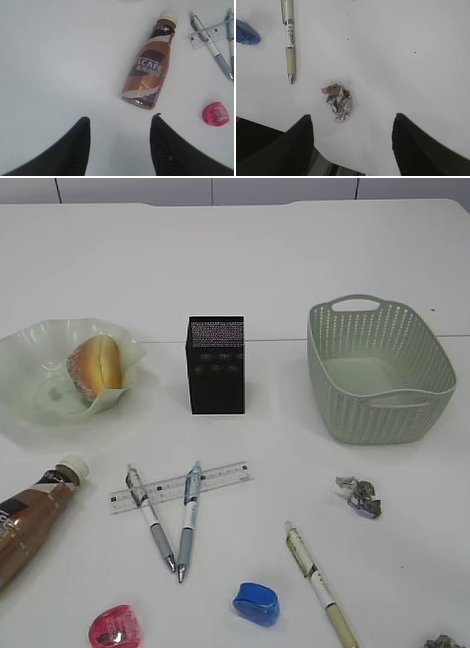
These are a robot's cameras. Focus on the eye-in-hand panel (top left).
The bottle at (150, 72) — how wide is it in reality?
A: 13 centimeters
B: 5 centimeters
C: 20 centimeters
D: 8 centimeters
Answer: B
What distance separates the bottle at (150, 72) from the camera?
A: 14 centimeters
B: 27 centimeters
C: 51 centimeters
D: 7 centimeters
Answer: B
Length of the bottle at (150, 72)?
A: 16 centimeters
B: 34 centimeters
Answer: A
